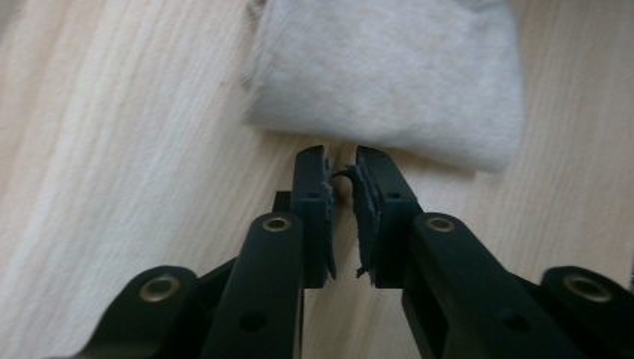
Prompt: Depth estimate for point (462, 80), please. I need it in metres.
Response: 0.108

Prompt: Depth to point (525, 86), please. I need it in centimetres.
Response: 12.3

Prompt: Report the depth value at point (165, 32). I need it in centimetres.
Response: 11.5

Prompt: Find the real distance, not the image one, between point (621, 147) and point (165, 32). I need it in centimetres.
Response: 17.5

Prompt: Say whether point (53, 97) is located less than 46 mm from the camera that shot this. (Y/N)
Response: N.

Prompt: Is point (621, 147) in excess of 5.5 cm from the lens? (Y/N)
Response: Y.

